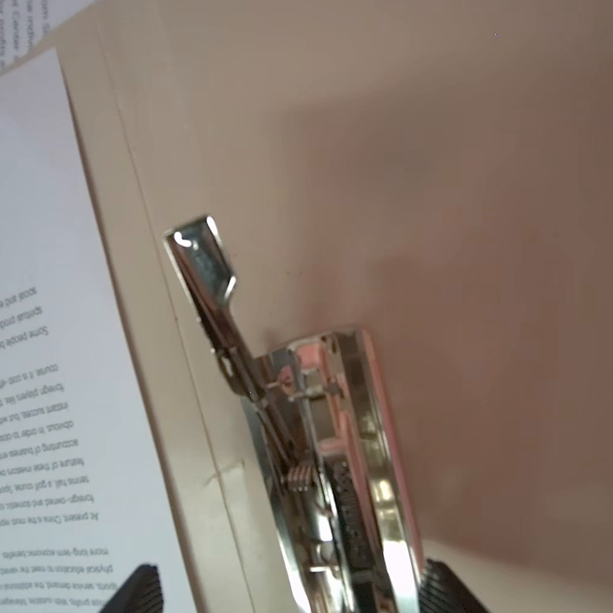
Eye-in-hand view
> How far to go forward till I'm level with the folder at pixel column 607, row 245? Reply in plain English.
The approach depth from the fingertips to the folder at pixel column 607, row 245 is about 2.9 cm.
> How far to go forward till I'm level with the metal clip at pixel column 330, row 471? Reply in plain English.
The approach depth from the fingertips to the metal clip at pixel column 330, row 471 is about 1.6 cm.
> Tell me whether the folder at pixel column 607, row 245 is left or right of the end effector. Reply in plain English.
Aligning the TCP with the folder at pixel column 607, row 245 requires a shift to the right.
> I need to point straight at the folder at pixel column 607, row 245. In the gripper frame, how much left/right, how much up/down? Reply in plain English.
To center the folder at pixel column 607, row 245 on the tool axis, the gripper moves 7.3 cm right and 6.7 cm up.
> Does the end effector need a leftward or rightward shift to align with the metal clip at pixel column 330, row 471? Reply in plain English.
From the hand's current position, the metal clip at pixel column 330, row 471 is to the right.
